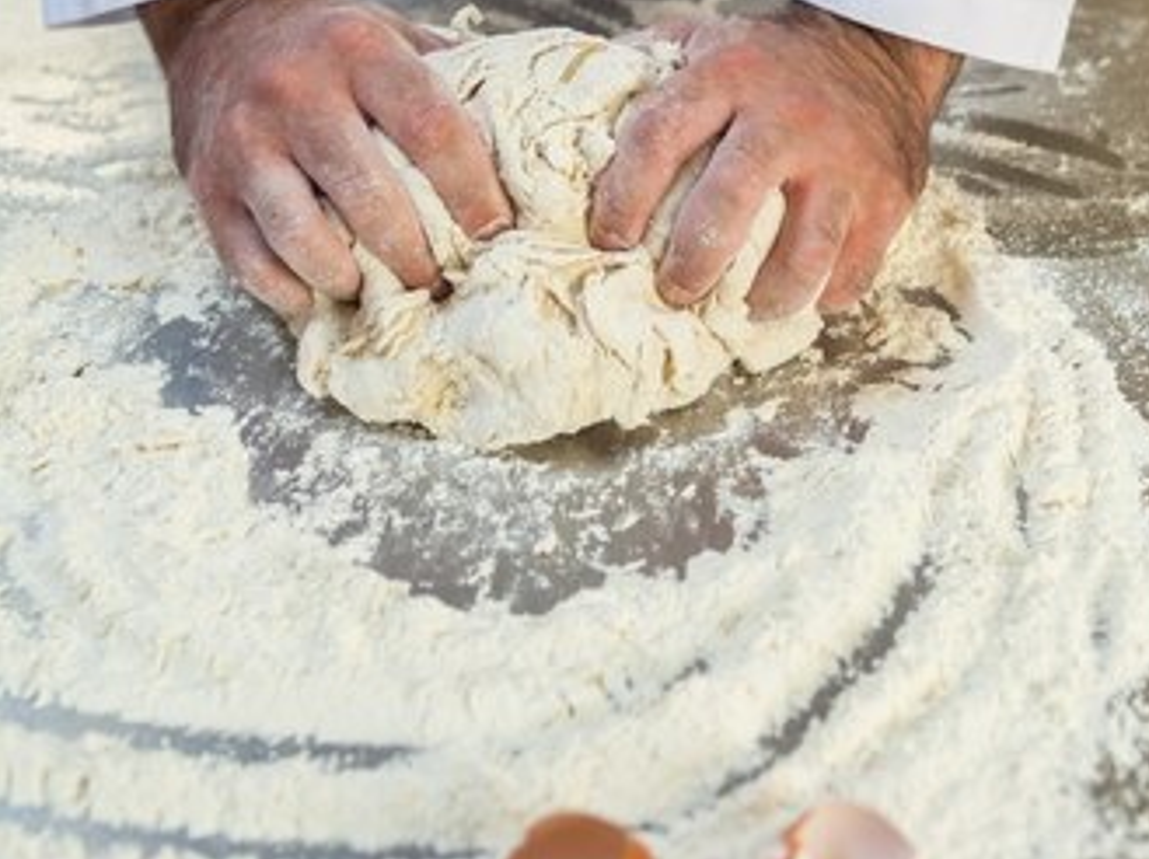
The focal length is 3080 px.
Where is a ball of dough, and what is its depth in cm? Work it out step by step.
Pixel: (543, 274)
Edge pixels: (431, 427), (675, 50)
Size in pixels = sqrt((675 - 431)^2 + (427 - 50)^2) = 449 px
Physical size: about 15.0 cm
Distance = focal length * physical size / size in pixels = 3080 * 15.0 / 449 = 102.9 cm
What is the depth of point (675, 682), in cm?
92.7
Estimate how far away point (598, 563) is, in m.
0.97
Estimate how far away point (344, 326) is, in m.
1.04
